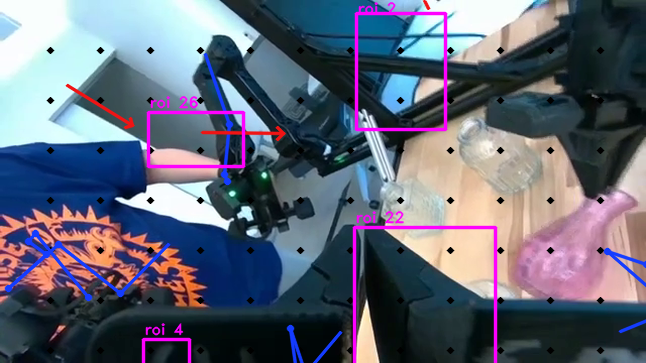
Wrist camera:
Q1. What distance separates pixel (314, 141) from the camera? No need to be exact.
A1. Roughly 78 cm from the viewpoint.

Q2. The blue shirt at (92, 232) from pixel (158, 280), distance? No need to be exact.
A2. The distance is about 13 cm.

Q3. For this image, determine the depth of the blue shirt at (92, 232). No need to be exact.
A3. It's about 54 cm away.

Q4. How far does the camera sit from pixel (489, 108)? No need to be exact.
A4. The depth is 25 cm.

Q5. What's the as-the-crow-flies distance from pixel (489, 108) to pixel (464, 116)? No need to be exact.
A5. It's about 31 cm.

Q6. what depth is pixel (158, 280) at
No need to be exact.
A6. 56 cm, roughly.

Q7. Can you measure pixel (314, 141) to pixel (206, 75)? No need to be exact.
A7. Straight line: 29 cm.

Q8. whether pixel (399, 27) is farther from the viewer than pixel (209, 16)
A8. Yes

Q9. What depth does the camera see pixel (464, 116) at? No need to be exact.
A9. About 54 cm from the camera.

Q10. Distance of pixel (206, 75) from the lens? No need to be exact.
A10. Depth: 59 cm.

